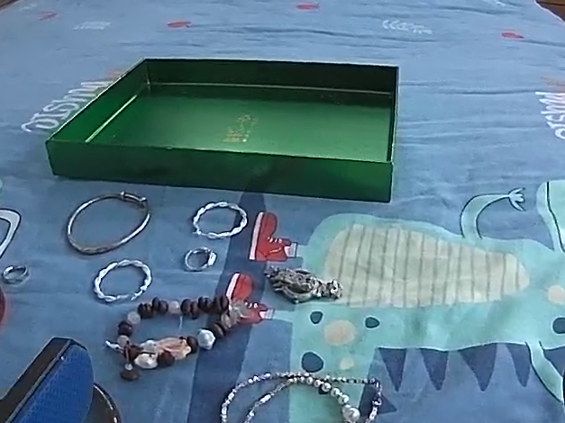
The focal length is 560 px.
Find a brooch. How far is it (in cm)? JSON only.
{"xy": [307, 284], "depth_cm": 34.6}
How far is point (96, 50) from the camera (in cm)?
79.1
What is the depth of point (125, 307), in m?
0.331
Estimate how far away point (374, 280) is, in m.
0.355
